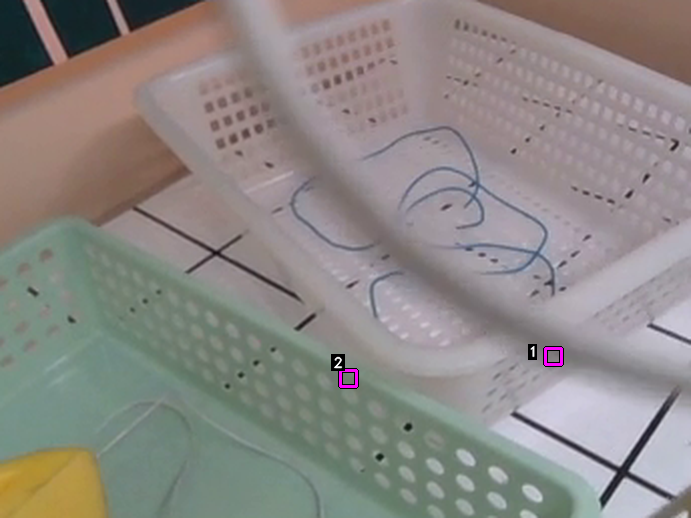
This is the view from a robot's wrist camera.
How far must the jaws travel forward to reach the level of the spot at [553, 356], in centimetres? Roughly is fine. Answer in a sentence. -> Projected onto the approach axis, the distance from the fingertips to the spot at [553, 356] comes to 24 centimeters.
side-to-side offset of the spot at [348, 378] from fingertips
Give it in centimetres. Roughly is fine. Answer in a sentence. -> The horizontal offset in the image from the tool tip to the spot at [348, 378] is 2 centimeters to the left.
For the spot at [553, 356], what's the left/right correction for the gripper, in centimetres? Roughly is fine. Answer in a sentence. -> The lateral shift required before the jaws line up with the spot at [553, 356] is 8 centimeters to the right.
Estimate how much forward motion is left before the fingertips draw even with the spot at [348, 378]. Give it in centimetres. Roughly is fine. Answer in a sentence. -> Depth-wise, along the approach, the spot at [348, 378] lies in front of the fingers by 20 centimeters.
